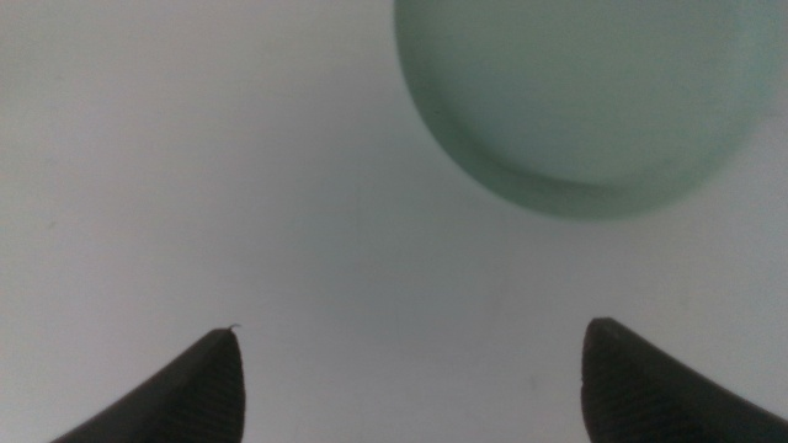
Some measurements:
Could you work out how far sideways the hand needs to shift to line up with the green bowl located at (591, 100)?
right: 3.7 inches
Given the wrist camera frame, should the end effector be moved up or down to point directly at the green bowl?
up
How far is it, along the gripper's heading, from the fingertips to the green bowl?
7.0 inches
